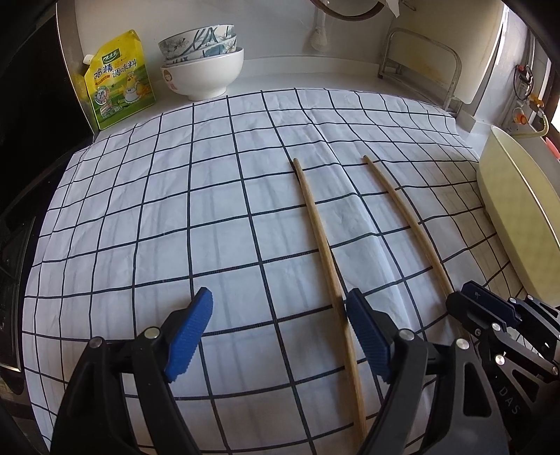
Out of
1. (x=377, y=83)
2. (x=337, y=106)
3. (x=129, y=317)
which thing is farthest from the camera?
(x=377, y=83)

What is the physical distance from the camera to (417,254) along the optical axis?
0.140 metres

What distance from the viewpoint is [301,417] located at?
85mm

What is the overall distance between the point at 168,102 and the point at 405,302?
432mm

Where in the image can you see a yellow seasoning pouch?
(119, 79)

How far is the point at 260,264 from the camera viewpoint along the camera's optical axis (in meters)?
0.136

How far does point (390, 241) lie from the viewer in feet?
0.479

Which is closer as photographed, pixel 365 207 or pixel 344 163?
pixel 365 207

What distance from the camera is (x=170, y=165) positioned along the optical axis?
188 mm

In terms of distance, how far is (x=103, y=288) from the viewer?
11.9cm

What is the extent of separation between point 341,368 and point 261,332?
0.051 metres

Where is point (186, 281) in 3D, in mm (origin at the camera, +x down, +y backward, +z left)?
(30, -128, 61)

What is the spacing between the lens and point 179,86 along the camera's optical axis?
0.232 metres

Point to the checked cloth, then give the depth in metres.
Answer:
(158, 210), 0.158 metres

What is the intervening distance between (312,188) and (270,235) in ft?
0.181

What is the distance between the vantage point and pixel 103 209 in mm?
159

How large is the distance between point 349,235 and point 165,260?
13.2 cm

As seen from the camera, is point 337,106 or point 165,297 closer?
point 165,297

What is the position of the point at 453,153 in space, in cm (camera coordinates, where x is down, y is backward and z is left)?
(-12.2, -22.4, -26.1)
